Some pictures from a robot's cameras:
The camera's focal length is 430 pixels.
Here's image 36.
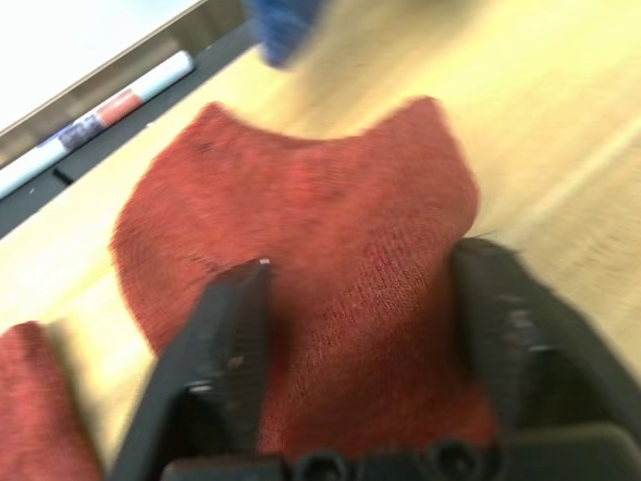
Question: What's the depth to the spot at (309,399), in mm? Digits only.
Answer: 87

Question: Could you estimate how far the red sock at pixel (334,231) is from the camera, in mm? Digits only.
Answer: 101

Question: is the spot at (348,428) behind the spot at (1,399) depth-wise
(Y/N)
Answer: N

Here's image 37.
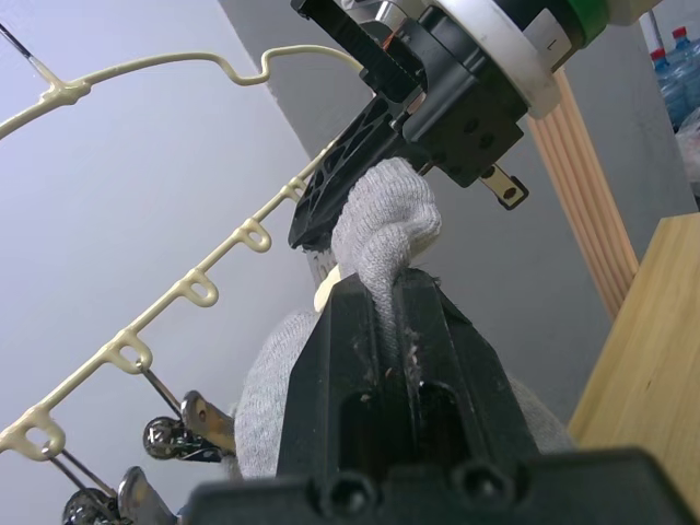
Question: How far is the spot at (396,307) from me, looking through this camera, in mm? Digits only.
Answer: 81

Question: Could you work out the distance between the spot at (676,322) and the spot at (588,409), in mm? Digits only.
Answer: 105

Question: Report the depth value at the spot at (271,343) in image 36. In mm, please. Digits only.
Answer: 92

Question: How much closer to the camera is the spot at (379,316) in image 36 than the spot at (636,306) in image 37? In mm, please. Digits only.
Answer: 292

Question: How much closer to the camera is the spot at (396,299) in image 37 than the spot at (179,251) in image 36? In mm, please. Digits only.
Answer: 35

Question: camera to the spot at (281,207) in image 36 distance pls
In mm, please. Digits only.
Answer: 112

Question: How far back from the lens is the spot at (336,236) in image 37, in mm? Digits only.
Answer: 111

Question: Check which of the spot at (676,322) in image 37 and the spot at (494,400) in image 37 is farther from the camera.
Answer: spot at (676,322) in image 37

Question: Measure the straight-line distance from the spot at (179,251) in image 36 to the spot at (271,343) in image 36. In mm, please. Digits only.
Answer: 42

